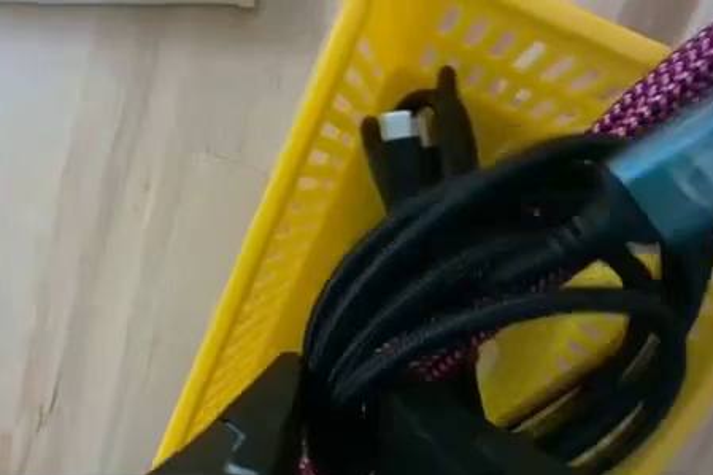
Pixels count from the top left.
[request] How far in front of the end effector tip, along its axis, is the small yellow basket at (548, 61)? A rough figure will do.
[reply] Around 4 cm
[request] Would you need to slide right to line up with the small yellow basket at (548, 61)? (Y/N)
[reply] Y
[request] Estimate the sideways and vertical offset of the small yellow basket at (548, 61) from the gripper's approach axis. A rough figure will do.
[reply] Right: 5 cm and up: 7 cm
